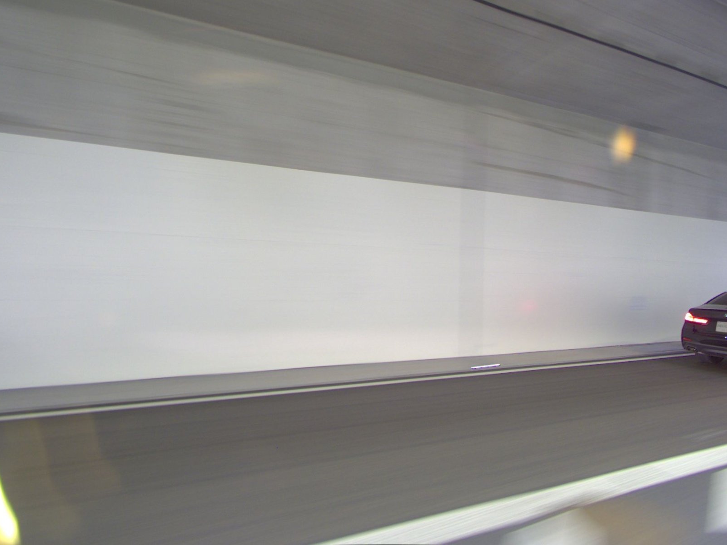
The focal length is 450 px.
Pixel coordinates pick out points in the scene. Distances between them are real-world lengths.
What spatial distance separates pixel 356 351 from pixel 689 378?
17.3ft

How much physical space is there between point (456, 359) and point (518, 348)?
1535 mm

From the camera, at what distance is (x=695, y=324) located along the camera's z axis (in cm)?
689

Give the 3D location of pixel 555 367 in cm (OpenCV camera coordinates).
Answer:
(333, 158, 752)

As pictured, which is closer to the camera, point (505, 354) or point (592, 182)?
point (505, 354)

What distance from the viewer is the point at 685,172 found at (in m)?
10.9

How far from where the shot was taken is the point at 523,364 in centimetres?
758

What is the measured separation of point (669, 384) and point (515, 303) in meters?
2.97

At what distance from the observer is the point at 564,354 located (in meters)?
8.53

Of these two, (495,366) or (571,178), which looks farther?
(571,178)

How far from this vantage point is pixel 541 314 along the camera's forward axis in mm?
8968

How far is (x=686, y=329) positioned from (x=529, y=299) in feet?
8.83

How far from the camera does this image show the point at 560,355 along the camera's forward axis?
331 inches

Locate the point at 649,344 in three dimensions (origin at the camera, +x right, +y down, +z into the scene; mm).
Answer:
(6624, 1588, 9926)

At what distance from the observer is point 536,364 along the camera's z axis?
7592mm

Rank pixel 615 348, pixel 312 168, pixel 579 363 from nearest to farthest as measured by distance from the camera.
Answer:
pixel 312 168
pixel 579 363
pixel 615 348

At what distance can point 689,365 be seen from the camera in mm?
7662

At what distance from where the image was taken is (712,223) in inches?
448

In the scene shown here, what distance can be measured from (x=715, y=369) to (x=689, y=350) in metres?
0.93

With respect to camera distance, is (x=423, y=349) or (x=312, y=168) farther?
(x=423, y=349)

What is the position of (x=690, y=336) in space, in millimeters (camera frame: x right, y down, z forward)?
(5296, 990, 6913)

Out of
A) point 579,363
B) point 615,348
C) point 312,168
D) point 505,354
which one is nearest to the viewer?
point 312,168

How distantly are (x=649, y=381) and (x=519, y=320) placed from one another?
263 cm
